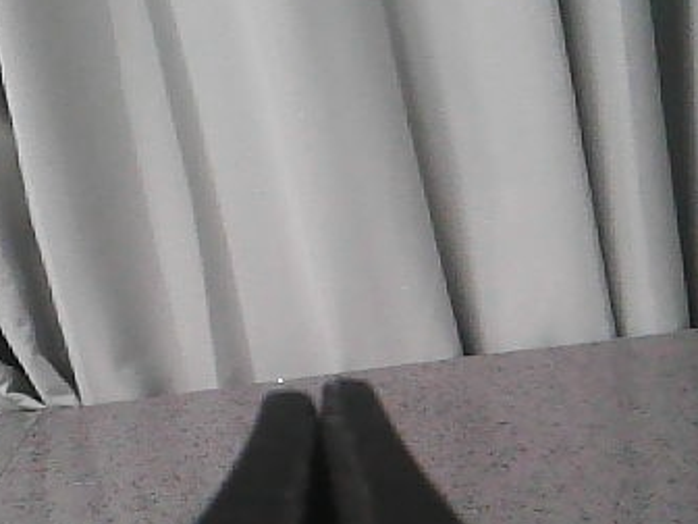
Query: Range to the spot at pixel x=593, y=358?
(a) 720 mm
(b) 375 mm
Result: (a)
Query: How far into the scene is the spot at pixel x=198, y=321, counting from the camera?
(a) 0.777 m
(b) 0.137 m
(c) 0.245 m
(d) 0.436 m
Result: (a)
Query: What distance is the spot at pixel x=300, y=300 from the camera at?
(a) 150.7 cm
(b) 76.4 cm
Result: (b)
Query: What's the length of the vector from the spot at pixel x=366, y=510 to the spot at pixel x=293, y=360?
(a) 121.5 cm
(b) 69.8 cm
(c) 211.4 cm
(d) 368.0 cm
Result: (b)
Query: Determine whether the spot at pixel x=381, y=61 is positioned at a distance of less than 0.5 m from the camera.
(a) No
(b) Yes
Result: (a)
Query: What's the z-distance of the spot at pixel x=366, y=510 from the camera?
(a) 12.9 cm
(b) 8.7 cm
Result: (b)
